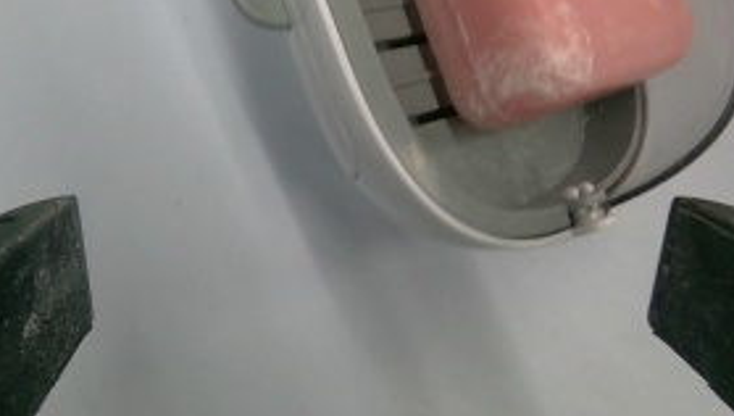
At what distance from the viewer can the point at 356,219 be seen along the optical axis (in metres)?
0.158

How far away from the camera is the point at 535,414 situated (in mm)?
162

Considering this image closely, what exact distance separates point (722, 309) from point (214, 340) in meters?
0.116

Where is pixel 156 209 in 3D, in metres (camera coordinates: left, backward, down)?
(0.058, -0.153, 0.000)

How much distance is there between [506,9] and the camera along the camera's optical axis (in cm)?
10.0

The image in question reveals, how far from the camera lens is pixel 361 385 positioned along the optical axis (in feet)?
0.515

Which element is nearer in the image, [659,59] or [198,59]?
[659,59]

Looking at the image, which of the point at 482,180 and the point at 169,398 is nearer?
the point at 482,180

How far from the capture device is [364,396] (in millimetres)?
157

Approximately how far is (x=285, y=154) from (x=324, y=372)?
0.060 m

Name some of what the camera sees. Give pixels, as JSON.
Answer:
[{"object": "white oval soap case", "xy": [345, 132]}]

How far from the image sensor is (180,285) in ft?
0.501

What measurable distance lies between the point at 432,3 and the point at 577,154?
0.047 m

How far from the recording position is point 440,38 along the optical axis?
10.9 cm

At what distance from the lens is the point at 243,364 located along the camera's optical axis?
0.154 metres

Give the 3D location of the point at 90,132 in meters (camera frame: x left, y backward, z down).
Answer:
(0.076, -0.151, -0.021)

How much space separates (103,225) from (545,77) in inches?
4.63

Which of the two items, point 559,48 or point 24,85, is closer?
point 559,48
